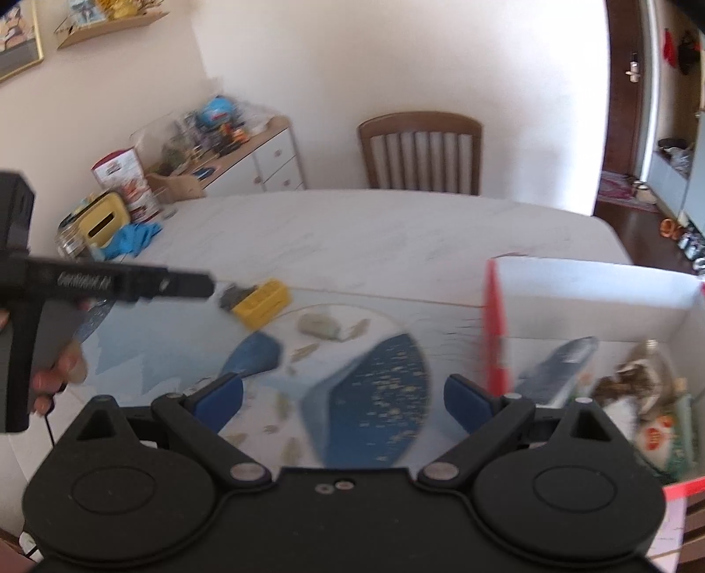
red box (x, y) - (496, 326)
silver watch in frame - False
